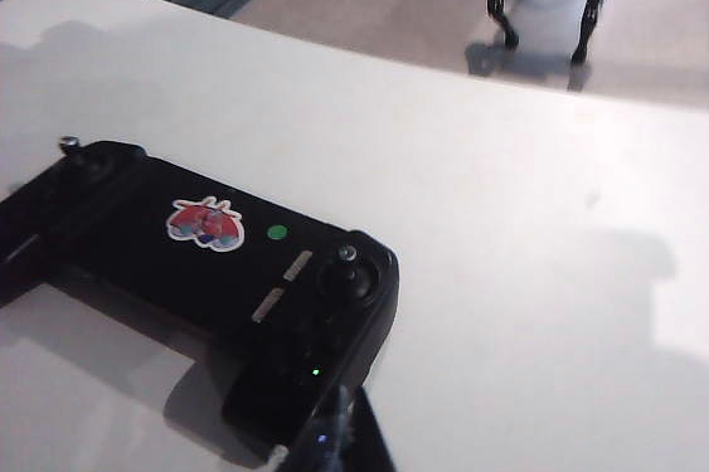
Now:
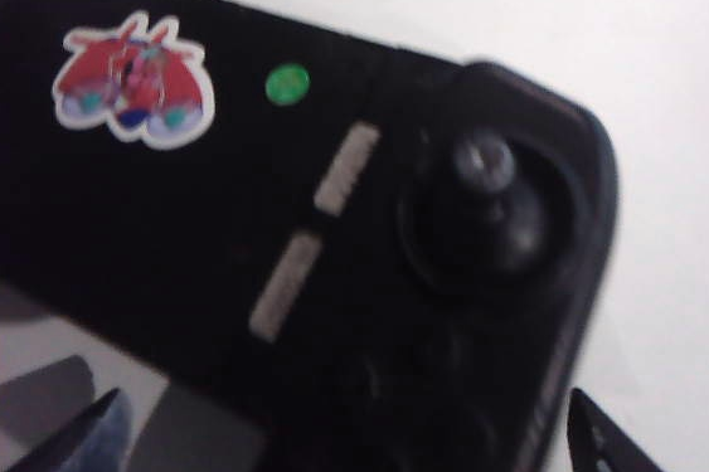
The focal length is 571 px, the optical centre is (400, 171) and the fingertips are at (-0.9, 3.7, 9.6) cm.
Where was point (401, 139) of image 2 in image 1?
[322, 252]
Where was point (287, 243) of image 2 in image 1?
[270, 291]
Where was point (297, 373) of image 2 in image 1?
[271, 328]
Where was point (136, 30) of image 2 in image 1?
[209, 203]
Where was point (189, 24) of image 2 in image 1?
[235, 204]
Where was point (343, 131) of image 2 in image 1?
[298, 253]
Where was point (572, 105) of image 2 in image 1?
[384, 246]
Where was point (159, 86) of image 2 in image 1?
[219, 227]
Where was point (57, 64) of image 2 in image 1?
[169, 213]
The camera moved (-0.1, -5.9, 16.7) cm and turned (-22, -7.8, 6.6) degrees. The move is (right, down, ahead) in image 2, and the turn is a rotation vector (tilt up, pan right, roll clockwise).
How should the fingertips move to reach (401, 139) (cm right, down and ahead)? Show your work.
Same point in image 1: (322, 252)
Lens distortion: small
Without the rotation = (322, 252) rotated by (22, 7.8, -6.6) degrees = (397, 34)
Shift in y = 34 - 139 = -105 px
Pixels from centre = 34 - 171 = -137 px
Depth = (focal length · move down - pixels from centre · move ahead) / shift = (571 · (-5.9) - (-137) · 16.7) / (-105) = (-3368.9 - (-2287.9)) / (-105) = -1081 / (-105) = 10.3 cm
Right of the camera = (x - centre x) · depth / focal length = (401 - 400) · 10.3 / 571 = 0.0 cm
Down from the camera = (y - centre y) · depth / focal length = (139 - 171) · 10.3 / 571 = -0.6 cm
Offset = (right, down, depth) - fingertips = (0.0, -0.6, 10.3) - (-0.9, 3.7, 9.6) = (0.9, -4.3, 0.7) cm
Would the fingertips close on that exact spot? no
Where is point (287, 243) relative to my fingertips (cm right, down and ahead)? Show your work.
Same point in image 1: (270, 291)
Lens distortion: small
Without the rotation = (270, 291) rotated by (22, 7.8, -6.6) degrees = (353, 78)
Shift in y = 78 - 243 = -165 px
Pixels from centre = 78 - 171 = -93 px
Depth = (focal length · move down - pixels from centre · move ahead) / shift = (571 · (-5.9) - (-93) · 16.7) / (-165) = (-3368.9 - (-1553.1)) / (-165) = -1815.8 / (-165) = 11.0 cm
Right of the camera = (x - centre x) · depth / focal length = (287 - 400) · 11.0 / 571 = -2.2 cm
Down from the camera = (y - centre y) · depth / focal length = (243 - 171) · 11.0 / 571 = 1.4 cm
Offset = (right, down, depth) - fingertips = (-2.2, 1.4, 11.0) - (-0.9, 3.7, 9.6) = (-1.3, -2.3, 1.4) cm
Would the fingertips close on that exact spot? no
